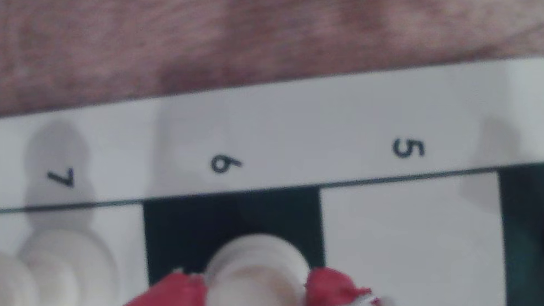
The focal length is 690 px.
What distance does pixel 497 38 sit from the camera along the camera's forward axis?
0.141 m

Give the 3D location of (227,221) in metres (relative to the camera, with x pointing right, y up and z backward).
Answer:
(-0.009, -0.014, -0.141)

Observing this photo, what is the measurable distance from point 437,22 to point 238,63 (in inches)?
1.74

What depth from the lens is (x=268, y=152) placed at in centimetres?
14.2

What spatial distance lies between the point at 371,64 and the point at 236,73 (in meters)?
0.029

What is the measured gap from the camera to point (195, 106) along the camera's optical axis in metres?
0.144

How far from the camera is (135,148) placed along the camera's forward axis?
145 millimetres

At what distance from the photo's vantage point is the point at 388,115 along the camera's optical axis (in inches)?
5.54

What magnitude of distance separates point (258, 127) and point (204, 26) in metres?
0.026

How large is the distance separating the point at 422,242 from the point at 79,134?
0.077 meters

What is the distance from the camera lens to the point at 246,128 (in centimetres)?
14.3

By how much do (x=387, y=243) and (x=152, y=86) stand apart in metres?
0.060

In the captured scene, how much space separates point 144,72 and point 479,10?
7.5 cm

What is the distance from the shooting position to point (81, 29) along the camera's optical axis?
5.88 inches

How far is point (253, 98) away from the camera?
0.143 m

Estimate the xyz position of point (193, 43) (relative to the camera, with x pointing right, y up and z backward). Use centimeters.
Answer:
(-1.7, 2.4, -14.7)

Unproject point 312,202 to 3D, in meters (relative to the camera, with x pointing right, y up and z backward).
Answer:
(0.008, -0.010, -0.140)

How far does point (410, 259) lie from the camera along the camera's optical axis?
0.137 meters
